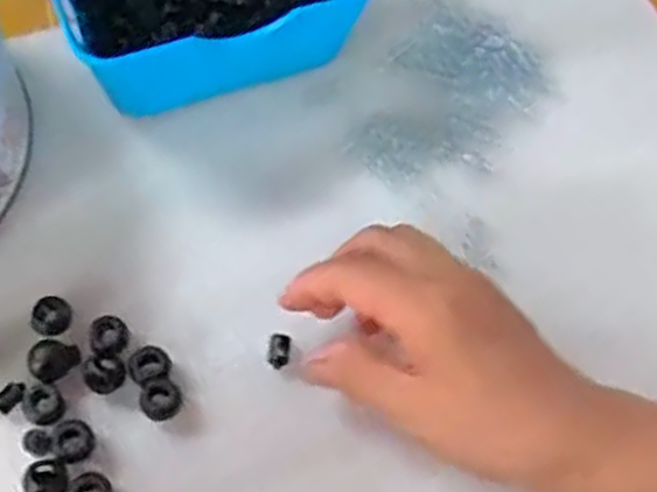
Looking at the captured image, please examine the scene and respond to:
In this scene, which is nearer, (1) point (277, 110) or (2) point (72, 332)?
(2) point (72, 332)

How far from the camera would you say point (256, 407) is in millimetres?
383

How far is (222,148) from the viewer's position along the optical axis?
0.437 meters

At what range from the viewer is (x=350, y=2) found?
40.5 centimetres

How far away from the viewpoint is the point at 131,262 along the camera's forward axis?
40.5cm

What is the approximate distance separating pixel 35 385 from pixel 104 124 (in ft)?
0.455

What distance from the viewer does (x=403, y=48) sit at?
1.516 ft

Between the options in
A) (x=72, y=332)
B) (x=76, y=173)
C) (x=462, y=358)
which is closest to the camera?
(x=462, y=358)

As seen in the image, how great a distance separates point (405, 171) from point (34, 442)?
213 mm

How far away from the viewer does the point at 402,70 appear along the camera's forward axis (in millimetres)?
457

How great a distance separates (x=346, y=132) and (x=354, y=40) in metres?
0.058

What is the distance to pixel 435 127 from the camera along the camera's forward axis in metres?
0.447

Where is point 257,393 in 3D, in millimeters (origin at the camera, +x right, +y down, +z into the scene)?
(-31, 65, 385)

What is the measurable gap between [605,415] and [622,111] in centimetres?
20.0

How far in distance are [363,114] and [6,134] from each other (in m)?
0.174

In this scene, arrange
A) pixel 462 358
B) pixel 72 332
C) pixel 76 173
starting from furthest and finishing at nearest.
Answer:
pixel 76 173, pixel 72 332, pixel 462 358

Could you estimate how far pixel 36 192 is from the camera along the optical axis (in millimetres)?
413

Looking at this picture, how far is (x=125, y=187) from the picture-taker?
0.423m

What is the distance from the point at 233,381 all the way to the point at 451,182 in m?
0.148

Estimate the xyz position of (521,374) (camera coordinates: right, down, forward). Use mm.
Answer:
(71, 48, 326)

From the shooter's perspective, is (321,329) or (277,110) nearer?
(321,329)

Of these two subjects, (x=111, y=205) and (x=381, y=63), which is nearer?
(x=111, y=205)

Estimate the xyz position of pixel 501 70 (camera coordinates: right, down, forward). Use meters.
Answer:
(0.091, -0.093, 0.461)
